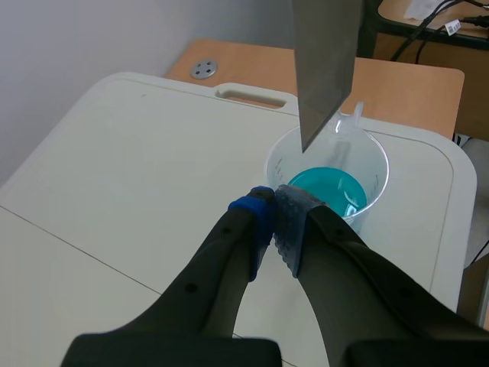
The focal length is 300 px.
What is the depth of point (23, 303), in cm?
31.7
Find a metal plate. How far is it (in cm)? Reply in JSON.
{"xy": [204, 69], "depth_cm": 83.3}
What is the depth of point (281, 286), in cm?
27.3
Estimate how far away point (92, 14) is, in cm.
59.6
